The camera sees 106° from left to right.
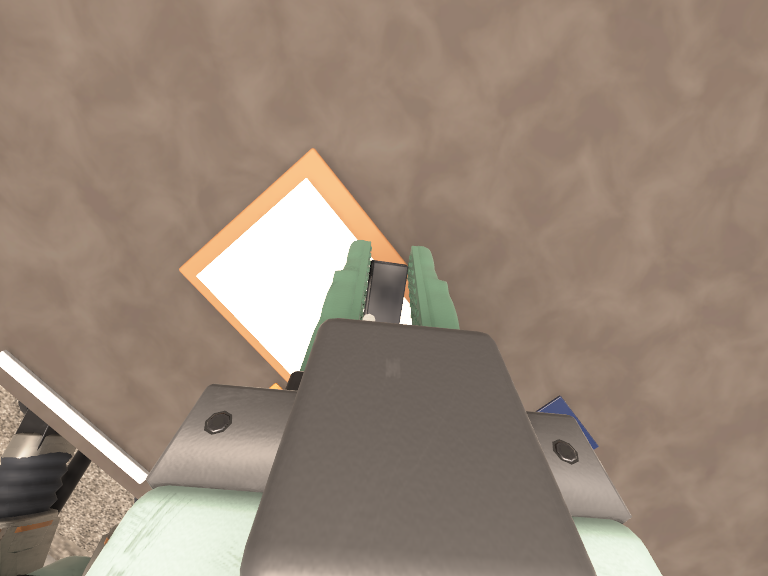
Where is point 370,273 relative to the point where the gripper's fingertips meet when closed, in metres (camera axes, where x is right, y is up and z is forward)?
(-0.011, -0.010, 0.002)

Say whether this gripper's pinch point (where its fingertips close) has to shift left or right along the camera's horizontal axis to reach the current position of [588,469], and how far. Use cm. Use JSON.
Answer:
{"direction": "right", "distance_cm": 3.5}

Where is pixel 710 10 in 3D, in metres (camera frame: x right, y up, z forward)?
(0.250, 0.212, 0.223)

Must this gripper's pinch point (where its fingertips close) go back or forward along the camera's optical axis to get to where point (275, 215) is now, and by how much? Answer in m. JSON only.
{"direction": "forward", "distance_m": 0.077}

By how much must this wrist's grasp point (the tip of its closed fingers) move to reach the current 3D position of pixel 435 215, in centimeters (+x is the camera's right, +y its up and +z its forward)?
(4.1, 4.5, 8.5)

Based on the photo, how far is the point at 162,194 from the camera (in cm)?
24.7

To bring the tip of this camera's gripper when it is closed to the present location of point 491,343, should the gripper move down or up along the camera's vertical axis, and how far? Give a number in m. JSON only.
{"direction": "down", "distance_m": 0.028}

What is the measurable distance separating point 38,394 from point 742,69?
678mm

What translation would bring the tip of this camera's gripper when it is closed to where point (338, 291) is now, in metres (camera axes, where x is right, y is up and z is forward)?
(-0.021, -0.020, -0.053)

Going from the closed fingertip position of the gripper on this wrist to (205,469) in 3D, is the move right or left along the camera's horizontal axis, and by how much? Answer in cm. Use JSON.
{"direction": "left", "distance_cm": 3.3}

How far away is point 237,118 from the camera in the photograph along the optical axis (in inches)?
9.26

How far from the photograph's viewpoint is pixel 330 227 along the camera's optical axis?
0.810 feet

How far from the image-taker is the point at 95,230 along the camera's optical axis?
9.94 inches

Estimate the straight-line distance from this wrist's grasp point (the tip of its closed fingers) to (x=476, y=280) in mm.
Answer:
126

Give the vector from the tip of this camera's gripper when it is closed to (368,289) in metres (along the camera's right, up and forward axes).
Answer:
(-0.013, -0.019, 0.004)

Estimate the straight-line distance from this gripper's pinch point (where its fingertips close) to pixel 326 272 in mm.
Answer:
102

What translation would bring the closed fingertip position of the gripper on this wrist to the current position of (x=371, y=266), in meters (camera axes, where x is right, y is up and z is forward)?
(-0.011, -0.006, 0.002)

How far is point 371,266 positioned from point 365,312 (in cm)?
2.8
